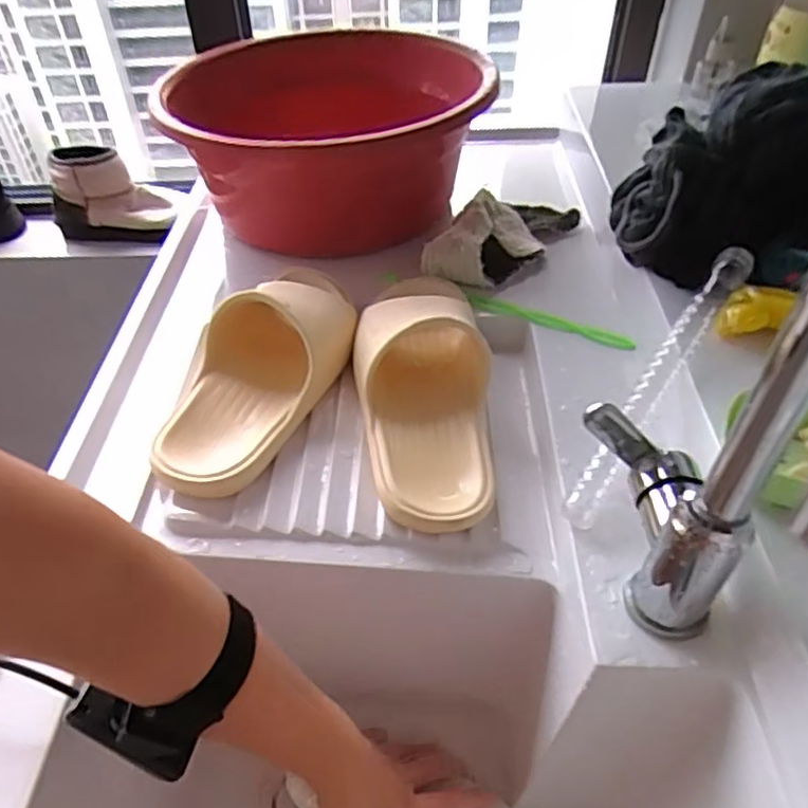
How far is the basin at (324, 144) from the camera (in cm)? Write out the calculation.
Edges: (149, 114), (500, 88)
Actual size parallel to the image plane ≈ 38.2 cm
Size in pixels = sqrt((500 - 149)^2 + (114 - 88)^2) = 352 px
Focal length ≈ 650 px
Depth = focal length * actual size / size in pixels = 650 * 38.2 / 352 = 70.5 cm
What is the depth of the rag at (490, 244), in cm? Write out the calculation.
Edges: (423, 273), (578, 210)
Actual size parallel to the image plane ≈ 16.5 cm
Size in pixels = sqrt((578 - 423)^2 + (273 - 210)^2) = 167 px
Depth = focal length * actual size / size in pixels = 650 * 16.5 / 167 = 64.2 cm
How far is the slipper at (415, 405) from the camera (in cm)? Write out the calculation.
Edges: (420, 278), (426, 533)
Actual size parallel to the image plane ≈ 19.8 cm
Size in pixels = sqrt((426 - 420)^2 + (533 - 278)^2) = 255 px
Depth = focal length * actual size / size in pixels = 650 * 19.8 / 255 = 50.5 cm
